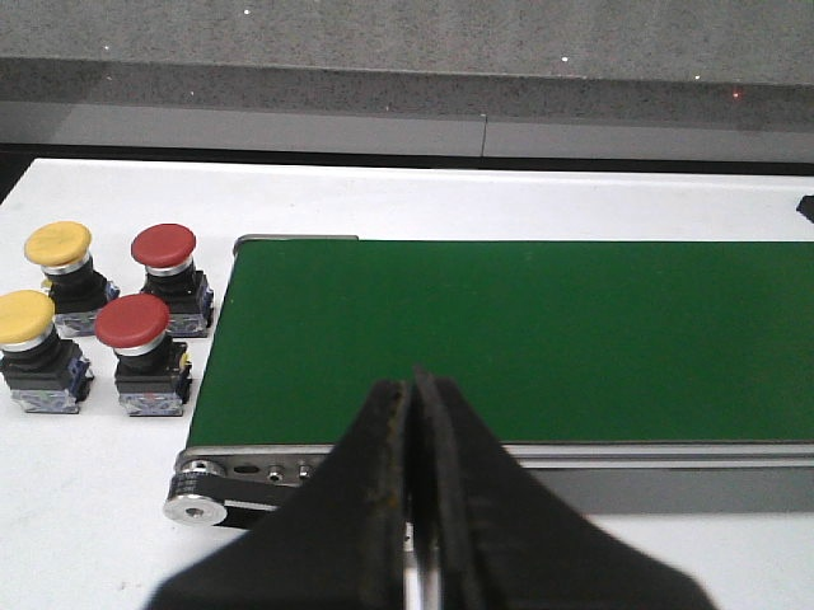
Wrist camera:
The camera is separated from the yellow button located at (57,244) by 382 mm.
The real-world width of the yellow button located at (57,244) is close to 36 mm.
